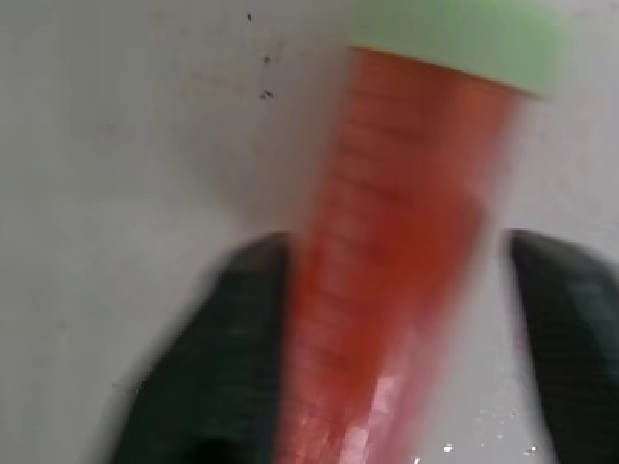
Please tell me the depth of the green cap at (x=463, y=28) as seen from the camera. 8.6 cm
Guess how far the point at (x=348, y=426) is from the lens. 10.5 cm
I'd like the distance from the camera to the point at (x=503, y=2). 8.8 cm
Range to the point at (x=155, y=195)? 11.2 cm
